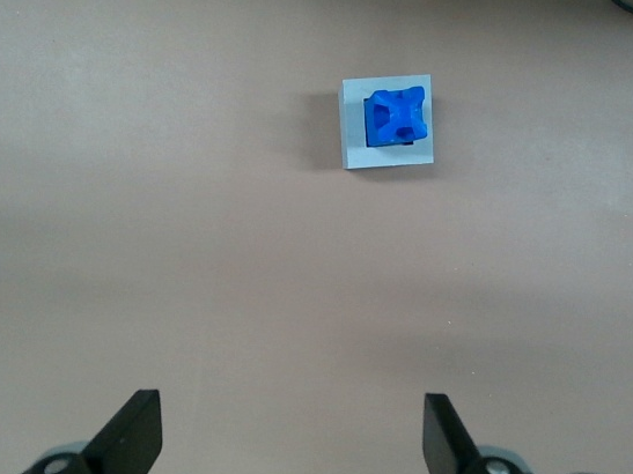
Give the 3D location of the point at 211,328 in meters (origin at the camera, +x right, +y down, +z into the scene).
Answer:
(-0.132, 0.115, 0.562)

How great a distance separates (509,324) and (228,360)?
0.365m

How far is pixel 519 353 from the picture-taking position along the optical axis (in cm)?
57.7

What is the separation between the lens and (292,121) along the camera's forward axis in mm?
533

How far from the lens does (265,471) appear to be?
23.12 inches

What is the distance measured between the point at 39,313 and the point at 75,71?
0.296 metres

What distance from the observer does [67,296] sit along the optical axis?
55.1 centimetres

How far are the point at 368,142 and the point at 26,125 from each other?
40.0 cm

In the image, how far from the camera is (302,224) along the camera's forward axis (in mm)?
549

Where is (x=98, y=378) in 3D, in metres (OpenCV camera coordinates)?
(-0.275, 0.179, 0.565)

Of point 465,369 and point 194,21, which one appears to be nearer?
point 194,21

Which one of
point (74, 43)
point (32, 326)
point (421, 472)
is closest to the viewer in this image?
point (74, 43)

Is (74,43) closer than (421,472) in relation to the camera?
Yes

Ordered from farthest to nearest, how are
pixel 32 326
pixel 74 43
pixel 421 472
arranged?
pixel 421 472 > pixel 32 326 > pixel 74 43

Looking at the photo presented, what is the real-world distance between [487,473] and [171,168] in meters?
0.508

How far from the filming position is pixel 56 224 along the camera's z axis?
0.540 m

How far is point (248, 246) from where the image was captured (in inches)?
21.66

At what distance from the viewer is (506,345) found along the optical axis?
575mm

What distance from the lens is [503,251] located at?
56.0cm

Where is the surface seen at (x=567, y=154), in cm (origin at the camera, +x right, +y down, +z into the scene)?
(31.4, -10.4, 54.7)

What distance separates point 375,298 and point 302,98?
0.261 meters

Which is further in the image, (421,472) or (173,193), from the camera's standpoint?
(421,472)

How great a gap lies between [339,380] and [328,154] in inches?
11.38
